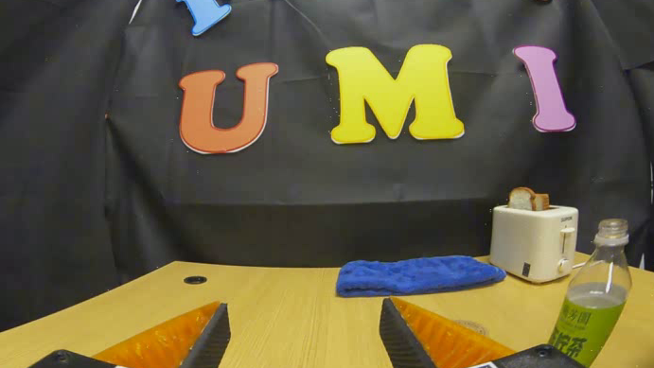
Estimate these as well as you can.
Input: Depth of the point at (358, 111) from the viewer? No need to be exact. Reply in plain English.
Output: The point at (358, 111) sits 672 millimeters from the camera.
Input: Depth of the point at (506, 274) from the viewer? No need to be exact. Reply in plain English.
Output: The point at (506, 274) sits 504 millimeters from the camera.
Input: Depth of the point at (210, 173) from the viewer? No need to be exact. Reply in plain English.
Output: The point at (210, 173) sits 698 millimeters from the camera.
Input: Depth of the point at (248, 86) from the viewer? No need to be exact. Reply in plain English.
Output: The point at (248, 86) sits 720 millimeters from the camera.
